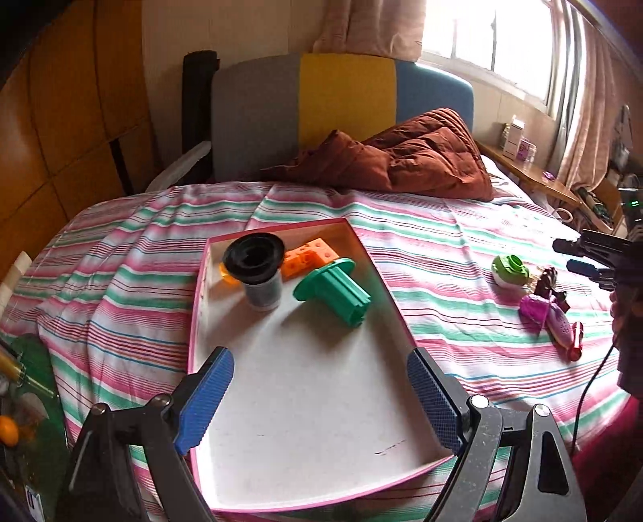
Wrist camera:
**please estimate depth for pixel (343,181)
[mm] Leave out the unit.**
428

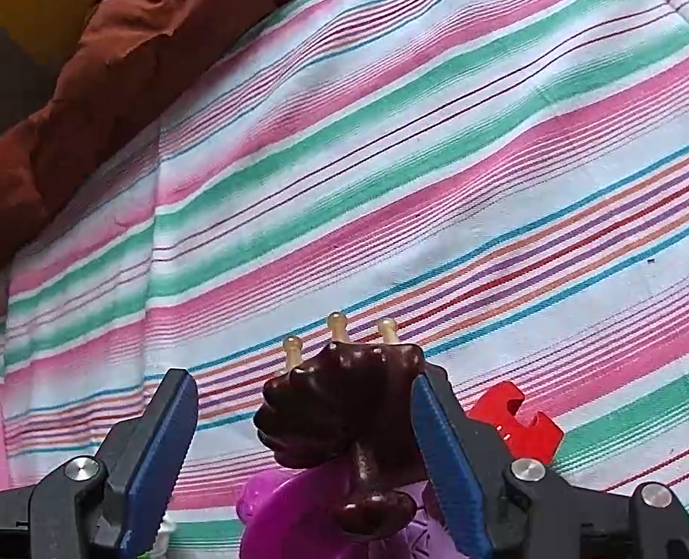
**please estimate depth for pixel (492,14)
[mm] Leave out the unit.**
211

